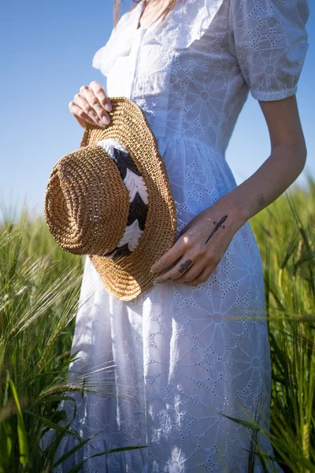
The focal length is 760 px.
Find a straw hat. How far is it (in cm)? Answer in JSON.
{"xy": [115, 201], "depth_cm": 121.7}
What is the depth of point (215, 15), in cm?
128.2
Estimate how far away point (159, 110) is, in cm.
131.2
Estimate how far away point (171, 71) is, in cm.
129.4
